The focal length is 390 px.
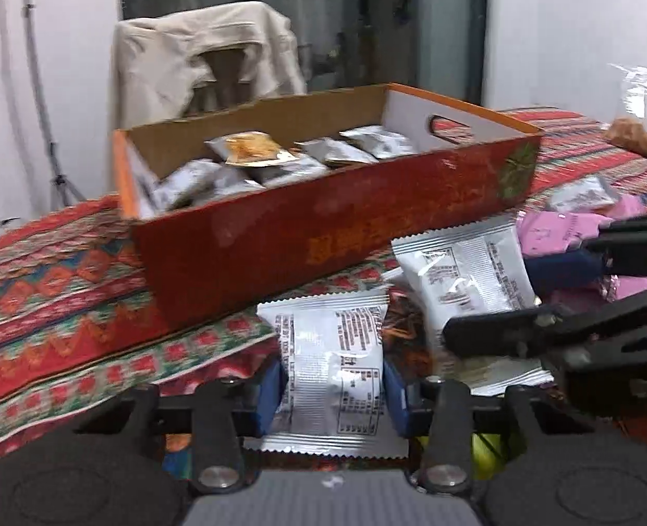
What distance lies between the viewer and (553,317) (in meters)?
0.107

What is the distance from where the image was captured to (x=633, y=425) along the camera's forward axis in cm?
13.3

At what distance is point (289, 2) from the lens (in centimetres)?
179.3

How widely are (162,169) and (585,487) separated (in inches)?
15.82

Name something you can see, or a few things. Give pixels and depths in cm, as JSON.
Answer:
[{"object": "silver packet", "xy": [329, 357], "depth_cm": 13.9}]

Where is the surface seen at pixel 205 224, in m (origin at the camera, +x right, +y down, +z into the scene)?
(-0.057, -0.019, 0.182)

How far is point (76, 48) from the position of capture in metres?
1.101

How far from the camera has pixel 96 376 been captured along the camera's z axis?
176 mm

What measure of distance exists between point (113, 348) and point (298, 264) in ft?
0.390

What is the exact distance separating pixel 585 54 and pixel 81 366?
111.14 inches

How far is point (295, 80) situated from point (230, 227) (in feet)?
3.261

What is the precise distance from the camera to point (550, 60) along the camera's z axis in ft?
6.727

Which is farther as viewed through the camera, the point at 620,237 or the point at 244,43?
the point at 244,43

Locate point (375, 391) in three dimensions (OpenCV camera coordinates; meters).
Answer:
(0.018, 0.045, 0.131)

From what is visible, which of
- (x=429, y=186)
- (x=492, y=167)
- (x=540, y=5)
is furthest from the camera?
(x=540, y=5)

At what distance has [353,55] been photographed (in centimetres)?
189.2

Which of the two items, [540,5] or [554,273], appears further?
[540,5]

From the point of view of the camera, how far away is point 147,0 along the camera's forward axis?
1293mm
